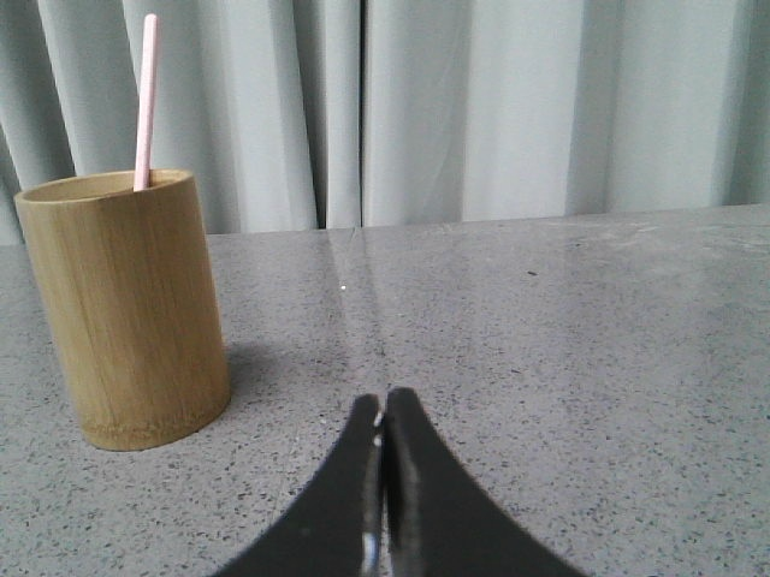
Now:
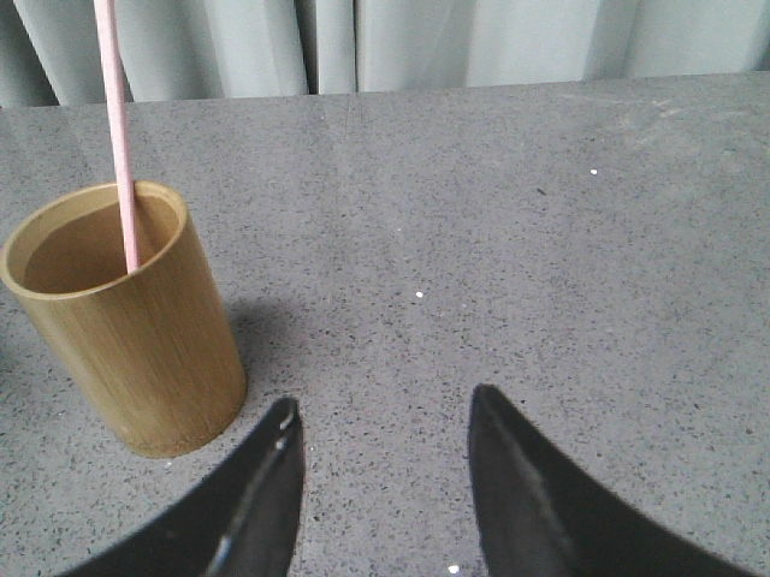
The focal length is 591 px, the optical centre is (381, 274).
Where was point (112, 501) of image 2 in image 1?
[65, 485]
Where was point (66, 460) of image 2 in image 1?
[25, 455]
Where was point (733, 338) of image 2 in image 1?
[737, 355]
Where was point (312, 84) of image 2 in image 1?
[321, 221]
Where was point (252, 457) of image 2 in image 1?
on the gripper
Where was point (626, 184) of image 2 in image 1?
[612, 267]
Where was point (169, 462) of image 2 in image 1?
[136, 453]
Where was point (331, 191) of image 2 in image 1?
[332, 279]
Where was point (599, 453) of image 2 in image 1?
[608, 437]
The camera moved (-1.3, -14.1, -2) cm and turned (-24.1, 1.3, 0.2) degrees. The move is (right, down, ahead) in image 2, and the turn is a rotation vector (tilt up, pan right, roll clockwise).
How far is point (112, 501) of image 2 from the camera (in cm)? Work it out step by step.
Match in image 1: (65, 485)
Lens distortion: small
Corrected for the turn = (65, 485) rotated by (24.1, -1.3, -0.2) degrees = (66, 230)
Parallax in y = 230 - 501 = -271 px
Pixels from centre = 230 - 274 = -44 px
Depth = (focal length * move down - pixels from centre * move ahead) / parallax = (591 * (-14.1) - (-44) * (-2)) / (-271) = (-8333.1 - 88) / (-271) = -8421.1 / (-271) = 31.1 cm
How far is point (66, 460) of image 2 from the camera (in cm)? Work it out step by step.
Match in image 1: (25, 455)
Lens distortion: small
Corrected for the turn = (25, 455) rotated by (24.1, -1.3, -0.2) degrees = (20, 203)
Parallax in y = 203 - 460 = -257 px
Pixels from centre = 203 - 274 = -71 px
Depth = (focal length * move down - pixels from centre * move ahead) / parallax = (591 * (-14.1) - (-71) * (-2)) / (-257) = (-8333.1 - 142) / (-257) = -8475.1 / (-257) = 33.0 cm
